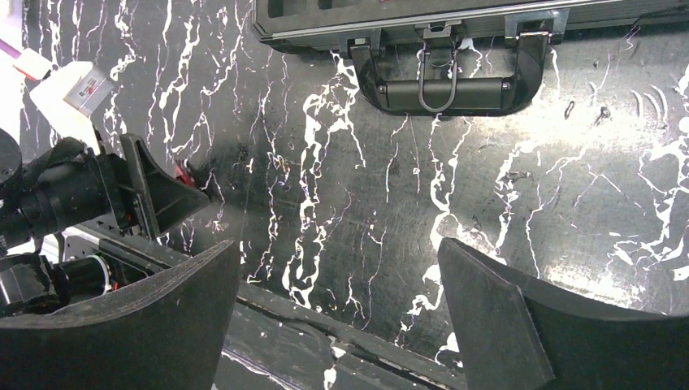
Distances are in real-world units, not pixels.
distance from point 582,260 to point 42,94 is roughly 0.44 m
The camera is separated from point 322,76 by 0.34 m.
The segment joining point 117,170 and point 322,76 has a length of 0.21 m.
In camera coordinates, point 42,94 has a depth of 0.28 m.
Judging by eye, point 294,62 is 0.35 m from the camera.
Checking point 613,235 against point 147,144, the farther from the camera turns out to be point 147,144.
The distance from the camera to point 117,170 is 0.32 m.
